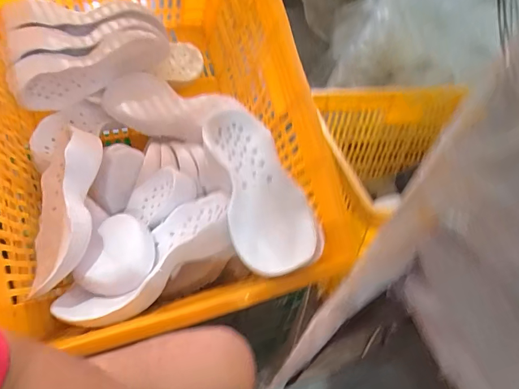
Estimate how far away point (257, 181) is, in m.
0.597
